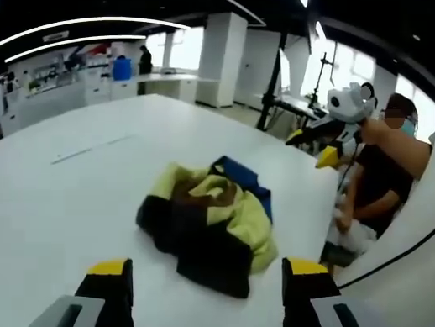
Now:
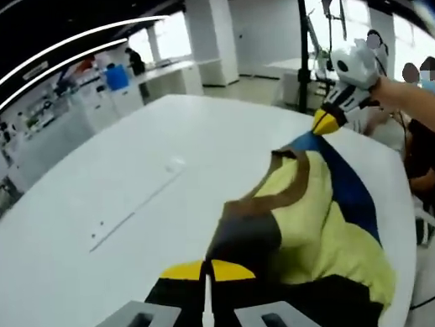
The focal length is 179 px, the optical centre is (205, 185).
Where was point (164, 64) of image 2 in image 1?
[168, 71]
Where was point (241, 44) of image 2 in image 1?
[245, 73]
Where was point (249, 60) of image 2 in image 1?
[248, 90]
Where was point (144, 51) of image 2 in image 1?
[156, 54]
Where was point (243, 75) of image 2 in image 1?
[238, 102]
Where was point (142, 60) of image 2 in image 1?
[151, 62]
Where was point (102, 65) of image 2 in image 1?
[114, 54]
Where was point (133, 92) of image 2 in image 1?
[131, 87]
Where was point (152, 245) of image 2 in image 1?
[92, 164]
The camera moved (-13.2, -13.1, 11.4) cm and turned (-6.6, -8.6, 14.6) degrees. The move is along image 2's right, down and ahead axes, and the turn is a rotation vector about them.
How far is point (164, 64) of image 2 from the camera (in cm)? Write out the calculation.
Same point in image 1: (168, 71)
Lens distortion: too large to triangulate
Estimated depth: about 355.6 cm
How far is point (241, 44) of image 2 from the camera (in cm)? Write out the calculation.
Same point in image 1: (245, 73)
Lens distortion: too large to triangulate
Estimated depth: about 347.8 cm
